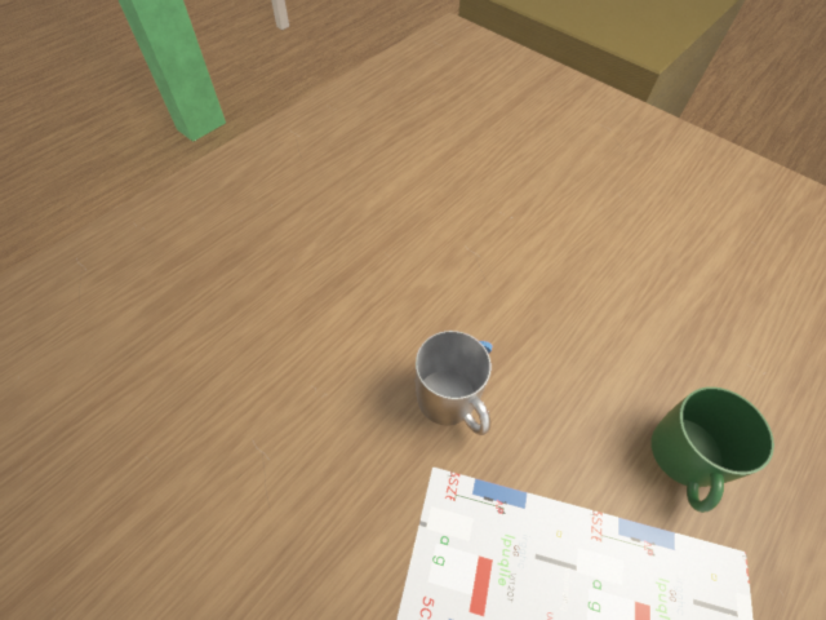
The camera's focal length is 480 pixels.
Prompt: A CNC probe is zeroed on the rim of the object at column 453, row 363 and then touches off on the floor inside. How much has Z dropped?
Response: 0.080 m

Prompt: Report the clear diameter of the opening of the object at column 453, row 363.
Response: 0.068 m

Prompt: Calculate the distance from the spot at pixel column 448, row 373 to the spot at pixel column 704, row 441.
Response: 0.271 m

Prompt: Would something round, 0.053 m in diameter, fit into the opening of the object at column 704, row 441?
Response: yes

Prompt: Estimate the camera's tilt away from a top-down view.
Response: 32 deg

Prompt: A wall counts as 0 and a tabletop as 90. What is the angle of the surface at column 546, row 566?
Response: 90 deg

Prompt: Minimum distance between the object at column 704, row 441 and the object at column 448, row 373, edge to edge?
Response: 0.168 m

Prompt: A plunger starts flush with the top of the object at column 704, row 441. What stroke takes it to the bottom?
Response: 0.070 m

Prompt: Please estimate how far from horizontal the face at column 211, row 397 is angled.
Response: 0 deg

